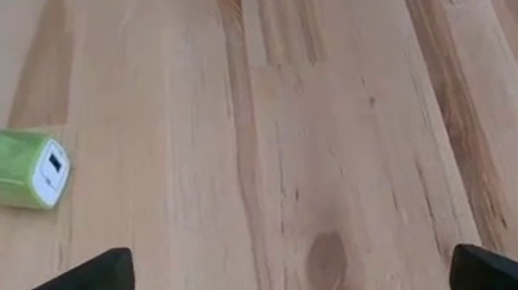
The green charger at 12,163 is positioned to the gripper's left.
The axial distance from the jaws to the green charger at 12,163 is 95 millimeters.
